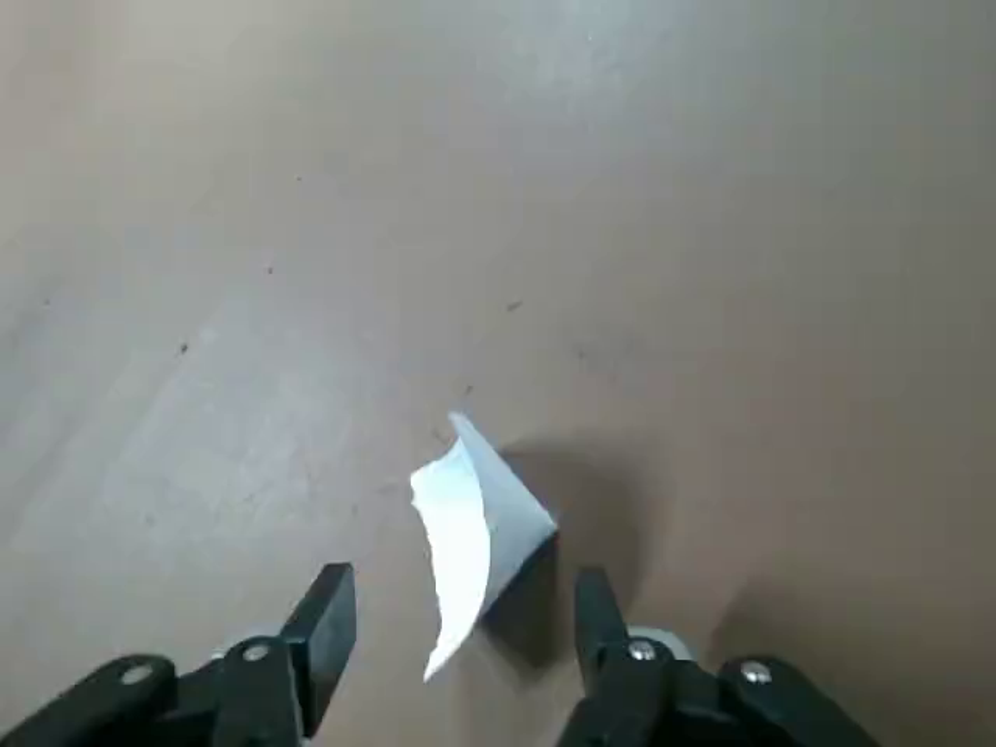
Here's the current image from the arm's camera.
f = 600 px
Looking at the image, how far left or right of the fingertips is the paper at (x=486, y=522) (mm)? 5mm to the right.
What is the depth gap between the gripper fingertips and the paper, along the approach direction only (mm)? About 9mm.
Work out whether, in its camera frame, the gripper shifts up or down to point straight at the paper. In the picture, up.
